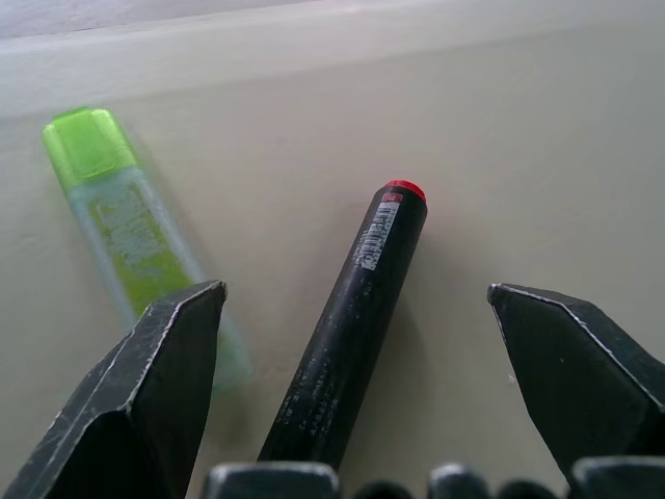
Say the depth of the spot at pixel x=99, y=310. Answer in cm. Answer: approx. 11.7 cm
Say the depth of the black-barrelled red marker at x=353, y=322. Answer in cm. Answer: approx. 10.7 cm
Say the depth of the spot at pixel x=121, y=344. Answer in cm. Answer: approx. 6.7 cm
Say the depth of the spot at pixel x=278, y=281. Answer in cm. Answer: approx. 12.7 cm
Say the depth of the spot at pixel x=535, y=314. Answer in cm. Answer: approx. 8.4 cm
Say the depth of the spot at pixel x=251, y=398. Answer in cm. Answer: approx. 10.8 cm
